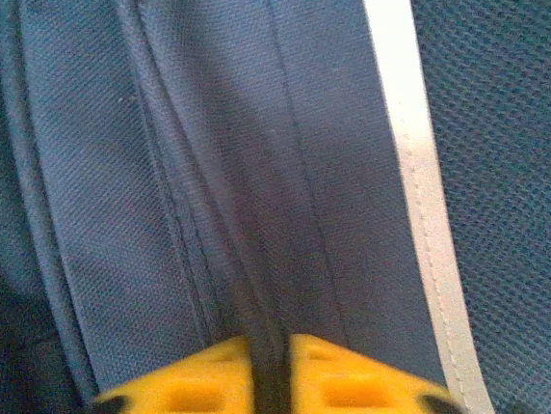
the depth at the backpack seen at (247, 174)?
=> 10 centimeters
How far from the spot at pixel (435, 368) is the spot at pixel (488, 177)?
=> 5 centimeters
What's the camera depth reading for the spot at pixel (500, 164)?
=> 10 centimeters
Distance of the spot at pixel (216, 296) from the lens?
=> 9 centimeters
What's the camera's distance to the spot at pixel (435, 368)?
=> 10 centimeters
What distance is the spot at pixel (488, 177) from the camera at?
=> 10 centimeters
